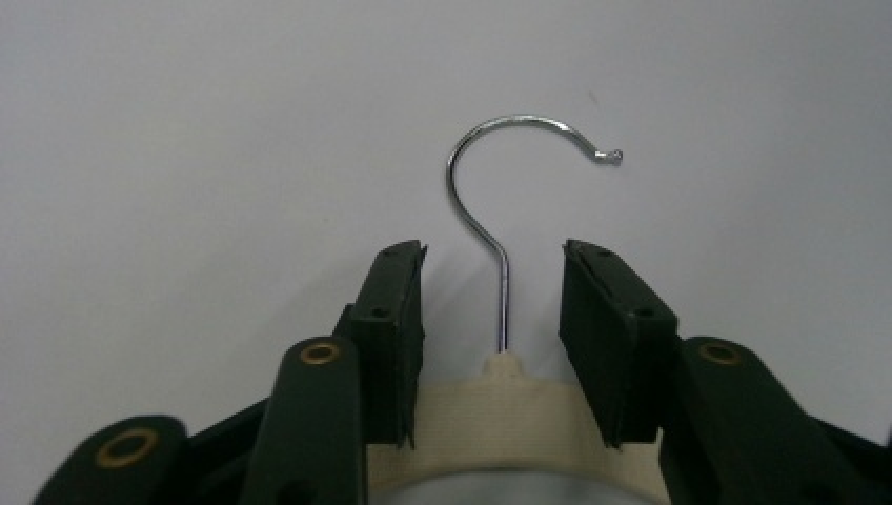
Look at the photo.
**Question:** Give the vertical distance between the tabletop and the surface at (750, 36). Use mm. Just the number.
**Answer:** 0

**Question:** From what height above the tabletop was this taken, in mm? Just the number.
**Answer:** 110

